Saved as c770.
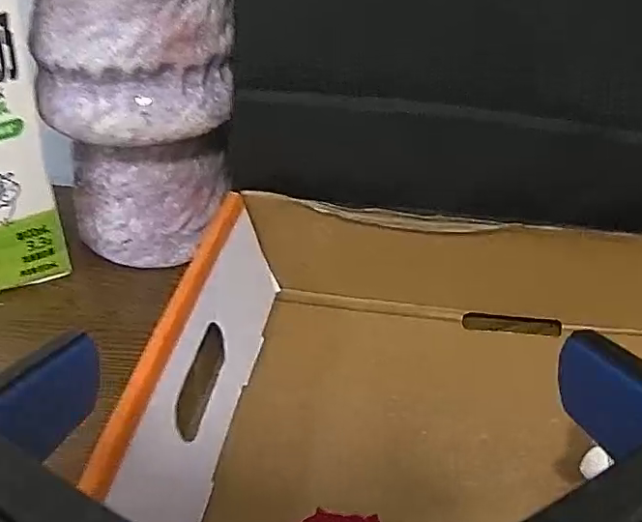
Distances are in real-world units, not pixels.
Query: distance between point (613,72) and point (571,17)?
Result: 3.5 cm
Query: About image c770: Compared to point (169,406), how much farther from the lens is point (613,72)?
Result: 4.3 cm
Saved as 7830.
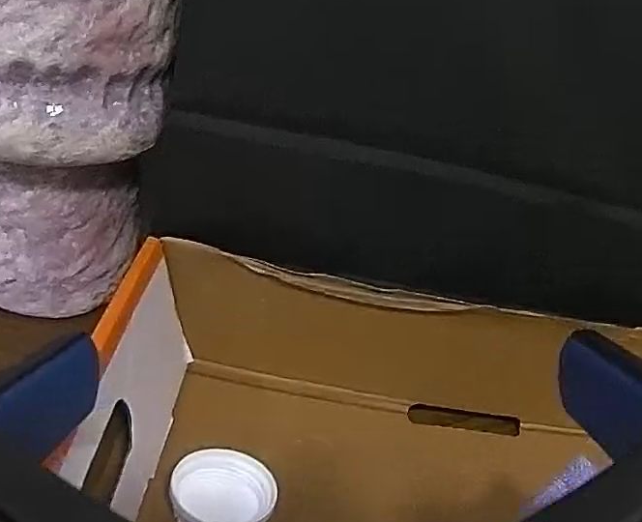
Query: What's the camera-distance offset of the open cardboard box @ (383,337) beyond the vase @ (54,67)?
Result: 5.5 cm
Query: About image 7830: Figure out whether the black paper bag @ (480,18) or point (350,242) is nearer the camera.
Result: the black paper bag @ (480,18)
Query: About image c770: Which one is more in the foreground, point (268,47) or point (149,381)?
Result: point (149,381)
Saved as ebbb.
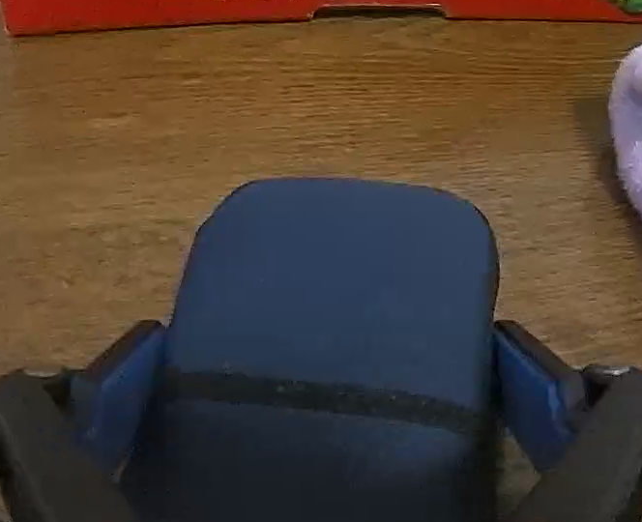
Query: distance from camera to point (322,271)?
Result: 13.7 cm
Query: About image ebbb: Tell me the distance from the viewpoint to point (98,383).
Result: 11.1 cm
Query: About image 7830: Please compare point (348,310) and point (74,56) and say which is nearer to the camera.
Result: point (74,56)
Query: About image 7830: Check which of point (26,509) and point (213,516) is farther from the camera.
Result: point (213,516)
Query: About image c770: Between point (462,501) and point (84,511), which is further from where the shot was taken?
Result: point (462,501)
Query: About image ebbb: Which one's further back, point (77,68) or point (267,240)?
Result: point (77,68)
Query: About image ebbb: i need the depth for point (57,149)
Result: 22.4 cm
